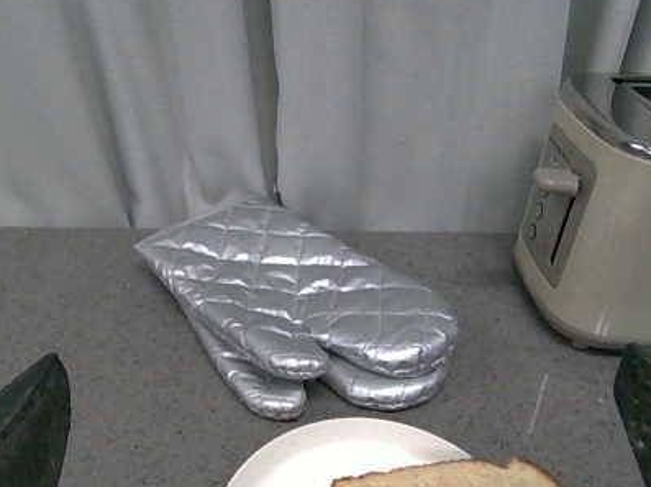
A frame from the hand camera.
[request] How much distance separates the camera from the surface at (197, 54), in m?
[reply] 0.569 meters
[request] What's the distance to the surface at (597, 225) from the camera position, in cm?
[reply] 49.1 centimeters
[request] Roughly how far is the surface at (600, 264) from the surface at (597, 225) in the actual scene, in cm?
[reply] 3.2 centimeters
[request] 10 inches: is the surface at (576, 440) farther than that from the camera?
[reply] Yep
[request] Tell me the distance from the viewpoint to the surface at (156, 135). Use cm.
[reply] 63.2 centimeters
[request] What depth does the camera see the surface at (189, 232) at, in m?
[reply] 0.592 meters
